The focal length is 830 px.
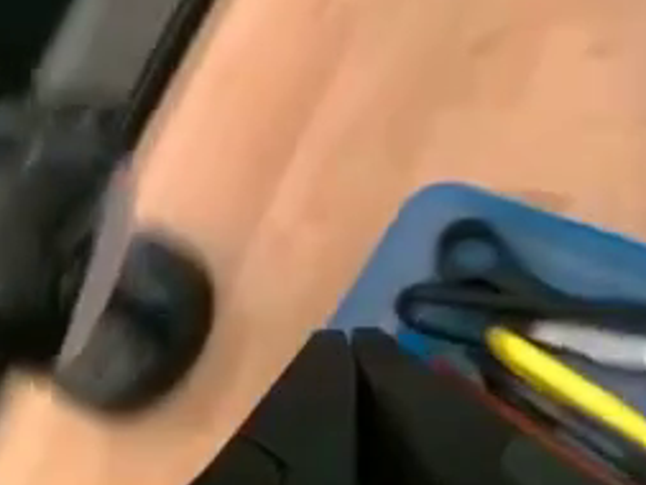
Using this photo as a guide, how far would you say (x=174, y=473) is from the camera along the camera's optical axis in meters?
0.458

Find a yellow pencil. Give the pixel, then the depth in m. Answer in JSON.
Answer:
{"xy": [626, 430], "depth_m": 0.358}

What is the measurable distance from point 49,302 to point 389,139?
25.6 centimetres

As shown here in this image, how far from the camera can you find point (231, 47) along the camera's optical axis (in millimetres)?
601

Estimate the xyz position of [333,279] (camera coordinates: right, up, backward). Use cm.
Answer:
(0.5, -2.0, -46.9)

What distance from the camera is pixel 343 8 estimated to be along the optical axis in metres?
0.565

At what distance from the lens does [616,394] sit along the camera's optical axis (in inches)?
14.59

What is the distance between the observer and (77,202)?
0.282 meters

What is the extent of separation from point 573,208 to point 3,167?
276 millimetres

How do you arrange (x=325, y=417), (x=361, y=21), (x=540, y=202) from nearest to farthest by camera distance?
(x=325, y=417)
(x=540, y=202)
(x=361, y=21)

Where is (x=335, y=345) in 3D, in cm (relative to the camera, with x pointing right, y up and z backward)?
(0.1, -1.2, -10.1)

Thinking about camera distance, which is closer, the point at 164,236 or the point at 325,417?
the point at 325,417

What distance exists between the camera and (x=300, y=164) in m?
0.519

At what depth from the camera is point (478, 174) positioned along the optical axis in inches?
17.97

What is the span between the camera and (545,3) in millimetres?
490

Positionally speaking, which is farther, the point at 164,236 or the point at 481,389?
the point at 164,236

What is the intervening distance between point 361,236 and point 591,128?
5.31 inches

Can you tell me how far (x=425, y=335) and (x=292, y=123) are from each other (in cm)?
18.7
